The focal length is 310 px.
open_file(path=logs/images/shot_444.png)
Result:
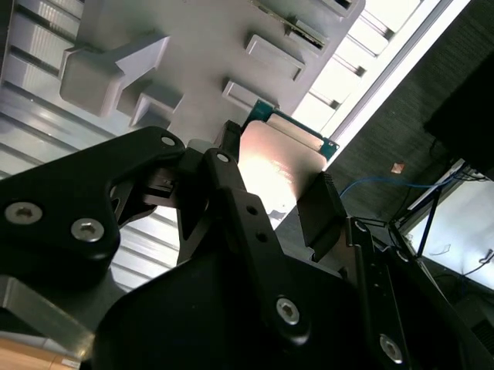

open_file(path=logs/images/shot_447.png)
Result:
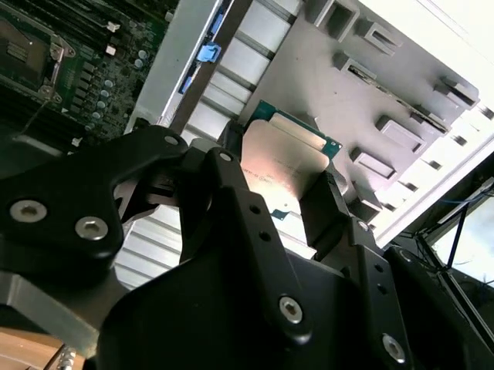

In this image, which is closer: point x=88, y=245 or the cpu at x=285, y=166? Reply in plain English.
Point x=88, y=245, I think.
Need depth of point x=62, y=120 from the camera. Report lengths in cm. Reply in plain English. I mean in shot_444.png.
Looks like 33.4 cm.
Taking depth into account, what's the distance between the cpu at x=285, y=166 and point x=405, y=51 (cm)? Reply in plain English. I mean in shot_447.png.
About 25.3 cm.
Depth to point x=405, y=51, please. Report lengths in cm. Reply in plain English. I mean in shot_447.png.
Close to 31.1 cm.
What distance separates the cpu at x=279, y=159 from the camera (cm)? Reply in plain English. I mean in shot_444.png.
Looks like 14.7 cm.
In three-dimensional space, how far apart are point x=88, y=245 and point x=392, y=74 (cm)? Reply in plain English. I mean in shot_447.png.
I get 34.7 cm.
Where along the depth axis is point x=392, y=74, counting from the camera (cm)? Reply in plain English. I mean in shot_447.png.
Its depth is about 32.4 cm.
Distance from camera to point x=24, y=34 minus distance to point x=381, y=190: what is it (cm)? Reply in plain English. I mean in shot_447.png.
-10.6 cm, approximately.
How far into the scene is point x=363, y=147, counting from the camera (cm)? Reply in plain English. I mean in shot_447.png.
Roughly 36.9 cm.
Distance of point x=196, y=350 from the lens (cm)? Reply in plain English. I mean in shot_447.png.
Roughly 5.6 cm from the viewpoint.
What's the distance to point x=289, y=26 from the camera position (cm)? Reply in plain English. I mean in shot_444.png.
I'd say 27.4 cm.
